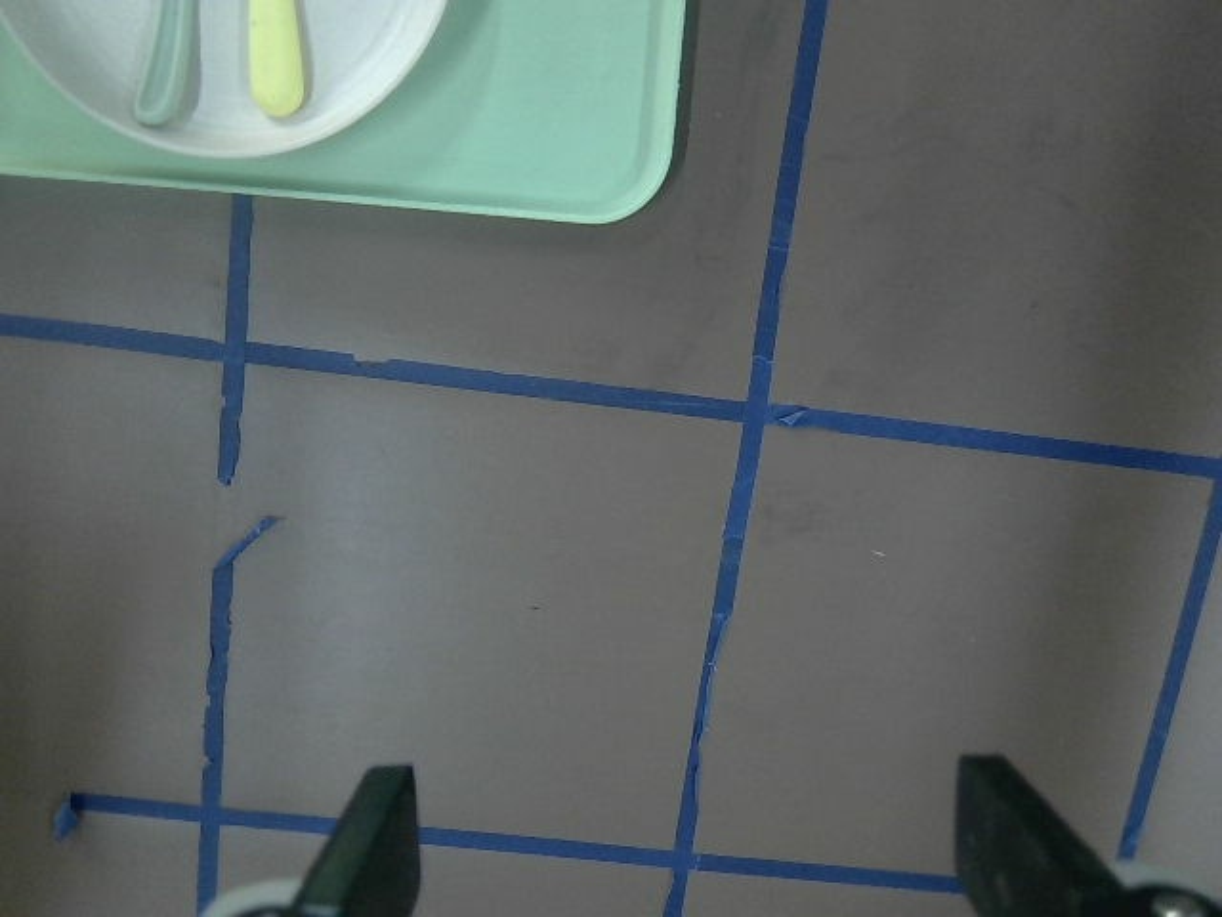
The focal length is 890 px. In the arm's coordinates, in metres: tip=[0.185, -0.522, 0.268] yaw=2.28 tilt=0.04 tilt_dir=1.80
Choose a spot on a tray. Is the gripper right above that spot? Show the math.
Tray: at (531, 113)
Spot straight below the gripper: (624, 514)
Offset right in the image ≈ -0.037 m
Offset up in the image ≈ 0.182 m
Image right, in the arm's axes = (cos(yaw), sin(yaw)) = (cos(2.28), sin(2.28)) = (-0.651, 0.759)
Image up, in the arm's axes = (-sin(yaw), cos(yaw)) = (-0.759, -0.651)
Move = offset right · image right + offset up · image up = -0.037 · (-0.651, 0.759) + 0.182 · (-0.759, -0.651) = (-0.114, -0.147) m
New position = tip + move = (0.185, -0.522) + (-0.114, -0.147) = (0.071, -0.669) m
Length of the move = √((-0.114)² + (-0.147)²) = 0.186 m
Lined up (within 0.02 m)? 0.186 ≥ 0.02, so no
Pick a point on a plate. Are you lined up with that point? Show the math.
Plate: at (90, 46)
Spot straight below the gripper: (624, 514)
Offset right in the image ≈ -0.221 m
Offset up in the image ≈ 0.211 m
Image right, in the arm's axes = (cos(yaw), sin(yaw)) = (cos(2.28), sin(2.28)) = (-0.651, 0.759)
Image up, in the arm's axes = (-sin(yaw), cos(yaw)) = (-0.759, -0.651)
Move = offset right · image right + offset up · image up = -0.221 · (-0.651, 0.759) + 0.211 · (-0.759, -0.651) = (-0.016, -0.305) m
New position = tip + move = (0.185, -0.522) + (-0.016, -0.305) = (0.169, -0.827) m
Length of the move = √((-0.016)² + (-0.305)²) = 0.305 m
Lined up (within 0.02 m)? 0.305 ≥ 0.02, so no
